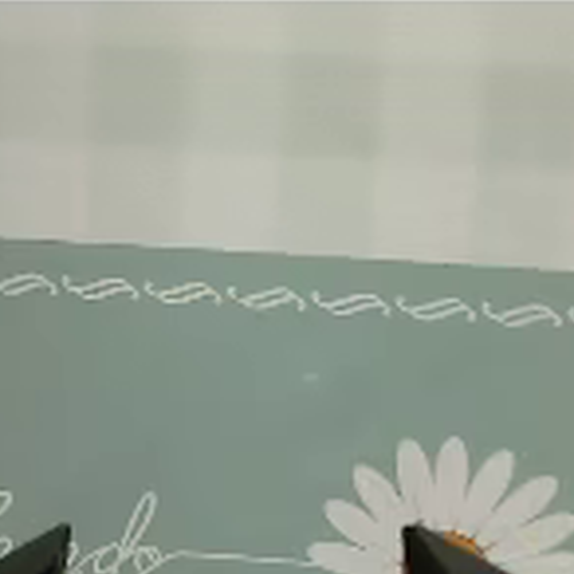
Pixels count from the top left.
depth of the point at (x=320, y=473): 0.392 m
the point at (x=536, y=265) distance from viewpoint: 0.386 m
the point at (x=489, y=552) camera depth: 0.395 m
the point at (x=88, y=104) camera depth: 0.378 m
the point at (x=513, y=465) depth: 0.392 m
